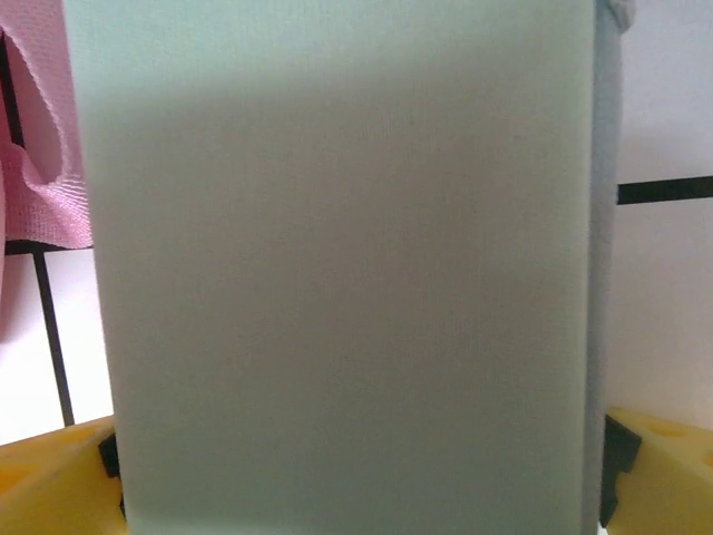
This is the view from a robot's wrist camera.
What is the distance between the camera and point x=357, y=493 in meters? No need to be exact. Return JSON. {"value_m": 0.06}
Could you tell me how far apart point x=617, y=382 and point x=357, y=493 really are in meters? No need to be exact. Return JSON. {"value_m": 0.06}
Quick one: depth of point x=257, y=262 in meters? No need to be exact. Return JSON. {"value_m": 0.06}
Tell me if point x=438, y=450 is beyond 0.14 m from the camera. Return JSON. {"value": false}
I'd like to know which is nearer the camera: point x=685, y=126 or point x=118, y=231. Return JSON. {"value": "point x=118, y=231"}
